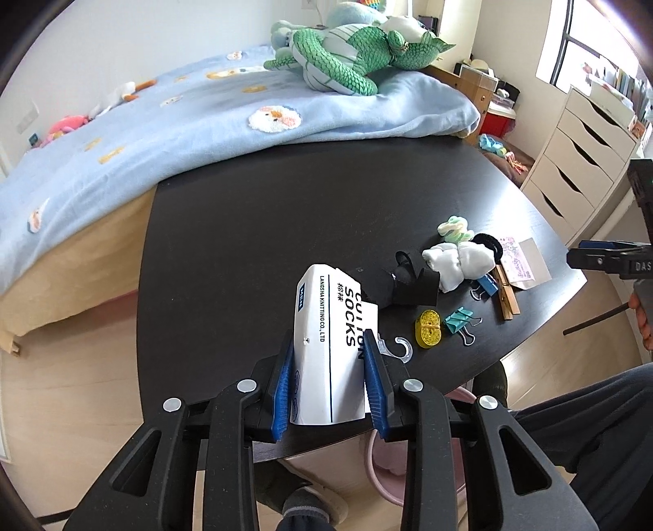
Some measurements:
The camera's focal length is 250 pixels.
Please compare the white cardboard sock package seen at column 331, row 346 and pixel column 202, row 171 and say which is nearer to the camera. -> the white cardboard sock package seen at column 331, row 346
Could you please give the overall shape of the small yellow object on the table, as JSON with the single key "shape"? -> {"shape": "oval"}
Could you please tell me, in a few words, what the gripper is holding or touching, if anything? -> A white package labelled "SOCKS"
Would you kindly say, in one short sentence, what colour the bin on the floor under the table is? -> The bin is pink.
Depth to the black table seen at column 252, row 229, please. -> 26cm
